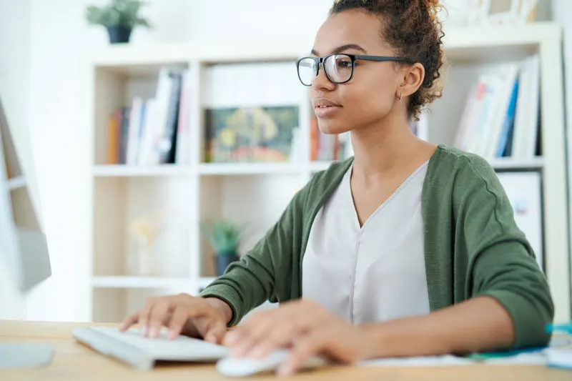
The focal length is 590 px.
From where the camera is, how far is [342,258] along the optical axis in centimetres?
119

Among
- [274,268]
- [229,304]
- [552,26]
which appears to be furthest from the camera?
[552,26]

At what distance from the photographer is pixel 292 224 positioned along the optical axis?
135cm

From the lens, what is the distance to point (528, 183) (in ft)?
7.14

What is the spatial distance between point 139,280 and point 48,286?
0.64 metres

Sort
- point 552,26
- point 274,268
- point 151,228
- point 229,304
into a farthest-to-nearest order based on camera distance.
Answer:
point 151,228 → point 552,26 → point 274,268 → point 229,304

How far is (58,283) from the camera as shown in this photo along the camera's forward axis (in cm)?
276

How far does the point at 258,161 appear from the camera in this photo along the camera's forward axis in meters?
2.42

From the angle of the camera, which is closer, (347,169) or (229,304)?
(229,304)

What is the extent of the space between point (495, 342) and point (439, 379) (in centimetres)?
17

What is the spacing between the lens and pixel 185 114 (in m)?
2.45

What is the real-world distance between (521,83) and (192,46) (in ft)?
4.23

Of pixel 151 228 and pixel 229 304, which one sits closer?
pixel 229 304

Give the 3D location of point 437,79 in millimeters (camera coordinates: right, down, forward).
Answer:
(357, -260, 1379)

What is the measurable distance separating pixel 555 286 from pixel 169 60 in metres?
1.72

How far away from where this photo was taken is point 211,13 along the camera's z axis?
2.69m

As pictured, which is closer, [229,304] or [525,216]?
[229,304]

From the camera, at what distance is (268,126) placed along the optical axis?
242cm

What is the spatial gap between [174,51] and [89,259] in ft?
3.05

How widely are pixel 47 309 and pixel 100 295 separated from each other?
16.9 inches

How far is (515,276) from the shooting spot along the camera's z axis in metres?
0.80

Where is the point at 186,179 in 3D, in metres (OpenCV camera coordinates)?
(-0.45, -0.05, 2.68)

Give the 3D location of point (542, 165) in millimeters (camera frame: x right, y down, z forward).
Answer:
(938, -92, 2148)
